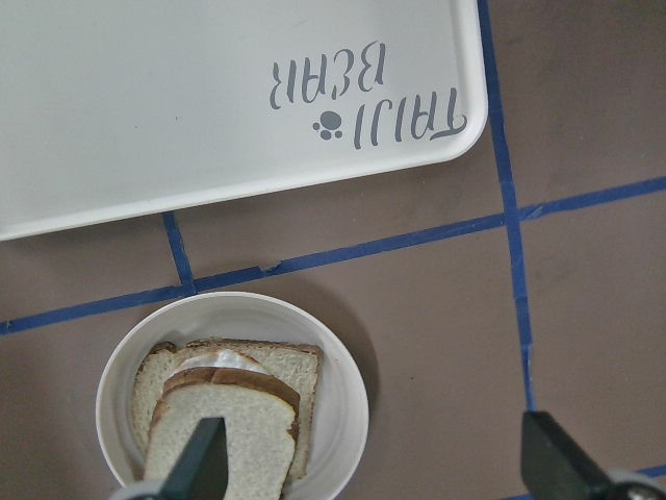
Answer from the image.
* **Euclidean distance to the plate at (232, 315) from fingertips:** 22 cm
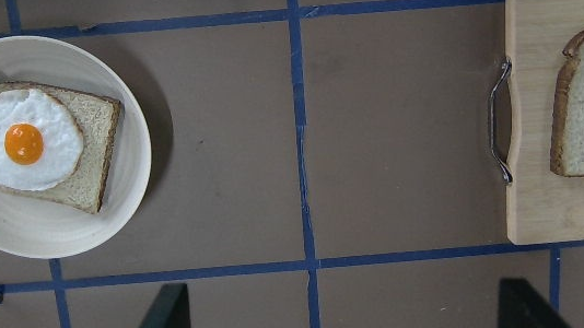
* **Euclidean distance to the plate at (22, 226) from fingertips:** 42 cm
